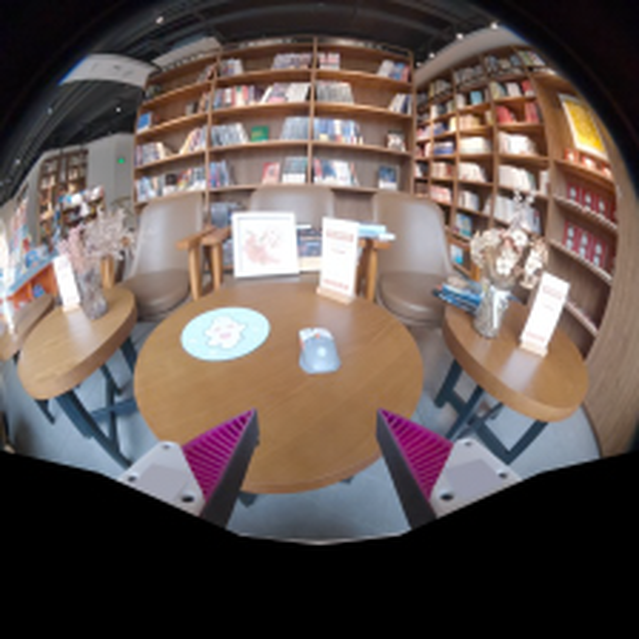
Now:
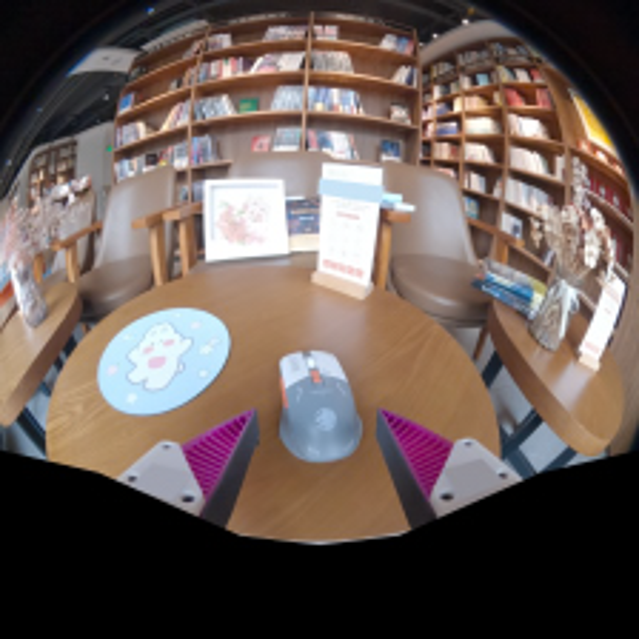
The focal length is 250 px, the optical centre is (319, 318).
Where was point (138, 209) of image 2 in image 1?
[170, 230]
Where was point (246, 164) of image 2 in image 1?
[263, 197]
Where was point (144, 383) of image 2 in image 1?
[220, 346]
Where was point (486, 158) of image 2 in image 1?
[477, 176]
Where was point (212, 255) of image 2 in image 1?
[240, 272]
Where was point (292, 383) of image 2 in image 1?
[306, 339]
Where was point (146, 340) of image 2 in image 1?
[215, 324]
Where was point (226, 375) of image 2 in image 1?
[269, 340]
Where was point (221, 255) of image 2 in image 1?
[246, 272]
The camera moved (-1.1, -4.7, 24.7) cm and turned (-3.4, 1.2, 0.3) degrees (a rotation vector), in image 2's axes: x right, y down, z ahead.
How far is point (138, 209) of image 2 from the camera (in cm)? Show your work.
Match in image 1: (170, 230)
Lens distortion: too large to triangulate
Estimated depth ≈ 82.2 cm
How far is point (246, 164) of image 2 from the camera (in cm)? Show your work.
Match in image 1: (263, 197)
Lens distortion: too large to triangulate
Estimated depth ≈ 85.8 cm
